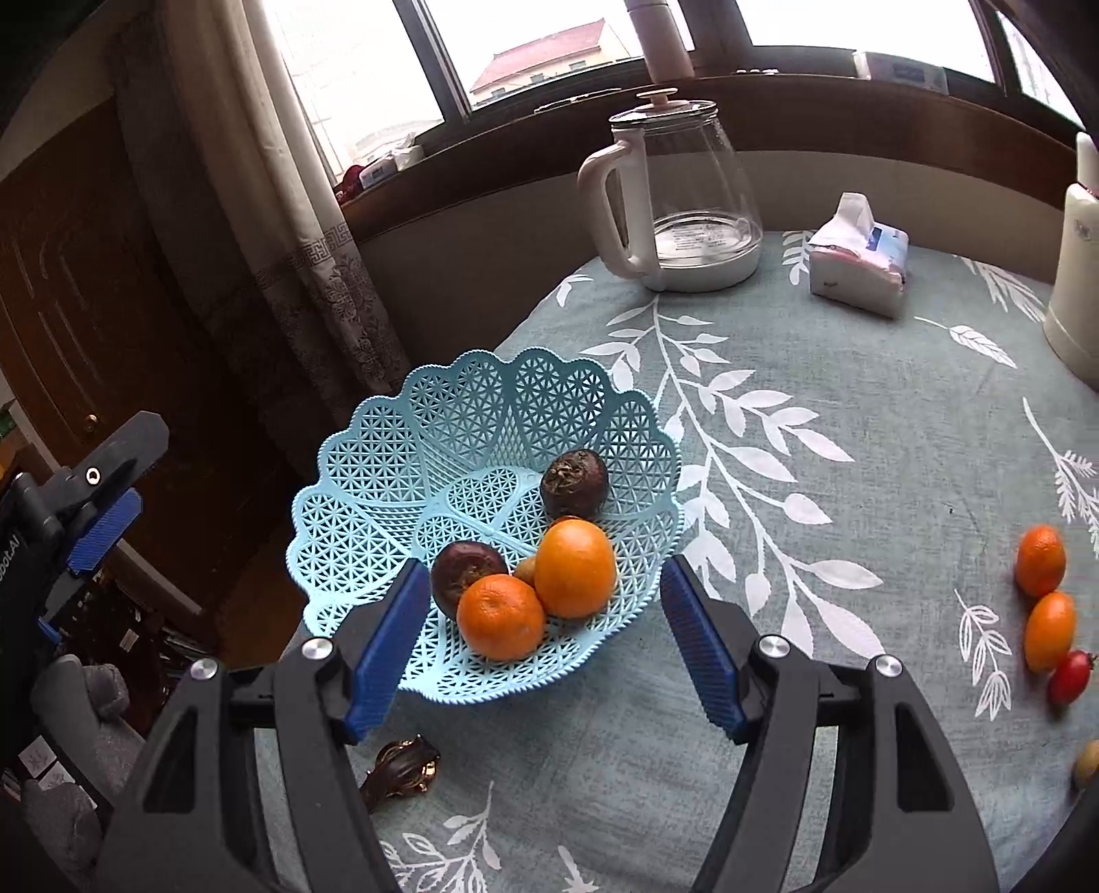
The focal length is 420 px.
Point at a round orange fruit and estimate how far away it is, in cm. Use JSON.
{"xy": [574, 559], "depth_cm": 17.4}
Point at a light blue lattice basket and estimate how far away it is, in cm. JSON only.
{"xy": [440, 463], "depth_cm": 28.3}
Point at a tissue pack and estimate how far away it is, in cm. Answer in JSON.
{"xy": [856, 255], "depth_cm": 26.1}
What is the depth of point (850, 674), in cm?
6.5
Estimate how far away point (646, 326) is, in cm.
35.2
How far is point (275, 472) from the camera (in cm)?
147.1
